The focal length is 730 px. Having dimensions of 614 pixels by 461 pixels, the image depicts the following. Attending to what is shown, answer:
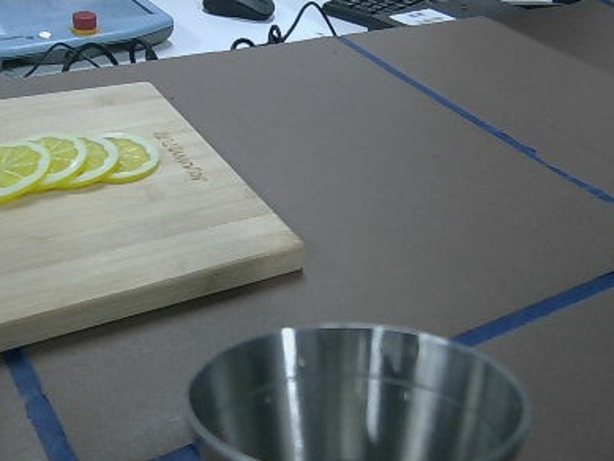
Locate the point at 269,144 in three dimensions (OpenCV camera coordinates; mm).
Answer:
(-28, -63, 535)

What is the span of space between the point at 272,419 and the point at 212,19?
97.3 cm

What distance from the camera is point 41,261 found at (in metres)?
0.366

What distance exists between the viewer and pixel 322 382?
0.156 m

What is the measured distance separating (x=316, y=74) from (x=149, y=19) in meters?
0.382

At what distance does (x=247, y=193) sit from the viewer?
0.442 m

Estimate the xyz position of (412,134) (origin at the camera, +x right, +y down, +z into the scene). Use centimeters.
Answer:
(8.2, -7.4, 57.2)

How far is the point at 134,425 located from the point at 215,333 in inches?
2.65

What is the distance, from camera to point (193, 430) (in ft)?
0.430

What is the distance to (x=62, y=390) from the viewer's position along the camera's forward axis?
0.320 m

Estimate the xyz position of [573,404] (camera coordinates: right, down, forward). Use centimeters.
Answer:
(12.5, 8.2, 34.8)

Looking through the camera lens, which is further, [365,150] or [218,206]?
[365,150]

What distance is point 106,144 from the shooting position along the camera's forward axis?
0.455m

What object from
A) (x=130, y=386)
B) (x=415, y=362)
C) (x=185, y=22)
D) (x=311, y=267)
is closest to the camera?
(x=415, y=362)

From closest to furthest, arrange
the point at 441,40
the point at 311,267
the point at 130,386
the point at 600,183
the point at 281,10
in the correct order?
the point at 130,386 < the point at 311,267 < the point at 600,183 < the point at 441,40 < the point at 281,10

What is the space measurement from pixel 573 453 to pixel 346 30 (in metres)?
0.848

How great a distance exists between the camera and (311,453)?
155 millimetres

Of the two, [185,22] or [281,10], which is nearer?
[185,22]

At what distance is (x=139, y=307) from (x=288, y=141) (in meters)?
0.220

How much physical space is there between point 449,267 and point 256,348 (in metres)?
0.295

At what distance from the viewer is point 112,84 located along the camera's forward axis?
0.590 meters

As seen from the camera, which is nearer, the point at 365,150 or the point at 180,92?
the point at 365,150

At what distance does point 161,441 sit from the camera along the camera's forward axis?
304mm
